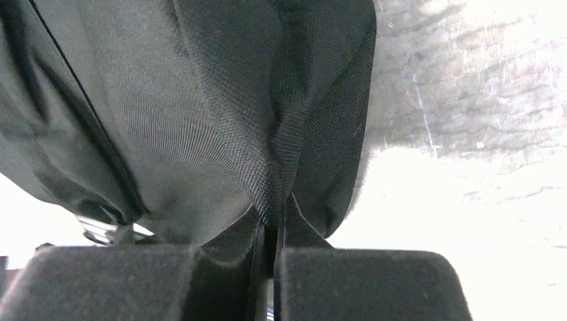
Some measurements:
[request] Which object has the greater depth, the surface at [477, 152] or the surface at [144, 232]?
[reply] surface at [144, 232]
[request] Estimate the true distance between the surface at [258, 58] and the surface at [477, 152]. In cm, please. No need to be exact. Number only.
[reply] 11
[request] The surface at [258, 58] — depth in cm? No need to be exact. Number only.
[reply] 11
